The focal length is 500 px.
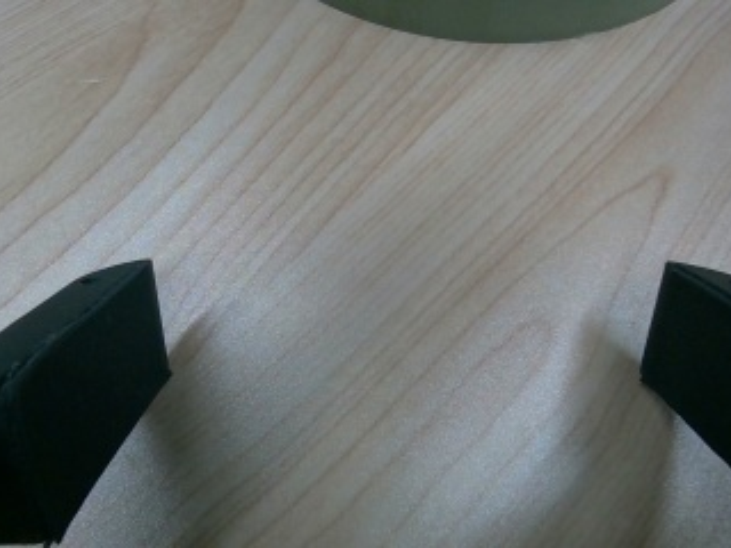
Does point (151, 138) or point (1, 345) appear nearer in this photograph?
point (1, 345)

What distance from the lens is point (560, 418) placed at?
0.093m

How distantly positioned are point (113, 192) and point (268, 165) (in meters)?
0.036

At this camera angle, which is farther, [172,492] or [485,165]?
[485,165]

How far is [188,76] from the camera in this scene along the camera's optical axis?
12.7 centimetres

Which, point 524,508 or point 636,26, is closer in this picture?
point 524,508

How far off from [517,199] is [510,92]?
0.105 ft

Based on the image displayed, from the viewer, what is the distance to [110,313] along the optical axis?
72 millimetres

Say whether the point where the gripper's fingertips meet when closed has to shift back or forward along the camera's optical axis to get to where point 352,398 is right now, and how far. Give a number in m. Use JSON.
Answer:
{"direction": "back", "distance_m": 0.019}

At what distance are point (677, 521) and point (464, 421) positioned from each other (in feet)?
0.130

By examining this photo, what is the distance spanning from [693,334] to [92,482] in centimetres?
8.8

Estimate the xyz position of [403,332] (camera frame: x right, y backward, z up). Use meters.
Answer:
(0.008, -0.100, -0.012)

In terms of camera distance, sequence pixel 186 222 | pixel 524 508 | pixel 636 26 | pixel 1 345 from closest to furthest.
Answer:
pixel 1 345 → pixel 524 508 → pixel 186 222 → pixel 636 26

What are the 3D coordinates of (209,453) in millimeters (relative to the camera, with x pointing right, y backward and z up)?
(-29, -90, -33)

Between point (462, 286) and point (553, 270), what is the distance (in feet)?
0.067

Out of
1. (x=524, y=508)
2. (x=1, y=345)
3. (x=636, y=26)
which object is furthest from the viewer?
(x=636, y=26)

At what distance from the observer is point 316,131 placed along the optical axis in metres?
0.120

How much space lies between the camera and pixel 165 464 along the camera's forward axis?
89 millimetres

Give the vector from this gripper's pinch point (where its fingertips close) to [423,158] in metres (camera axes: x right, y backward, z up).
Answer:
(0.005, -0.004, 0.035)

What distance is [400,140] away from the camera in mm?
119

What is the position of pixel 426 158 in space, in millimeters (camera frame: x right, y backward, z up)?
(14, -117, 27)

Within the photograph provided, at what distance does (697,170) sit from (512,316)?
0.200ft

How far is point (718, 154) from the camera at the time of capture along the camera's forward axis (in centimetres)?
11.9

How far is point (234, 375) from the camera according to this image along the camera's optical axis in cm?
9.6

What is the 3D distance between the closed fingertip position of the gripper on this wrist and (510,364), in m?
0.027

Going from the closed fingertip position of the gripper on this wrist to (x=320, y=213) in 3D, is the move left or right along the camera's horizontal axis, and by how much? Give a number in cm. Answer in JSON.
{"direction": "left", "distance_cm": 1.9}

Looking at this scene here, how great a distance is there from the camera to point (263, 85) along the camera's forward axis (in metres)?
0.126
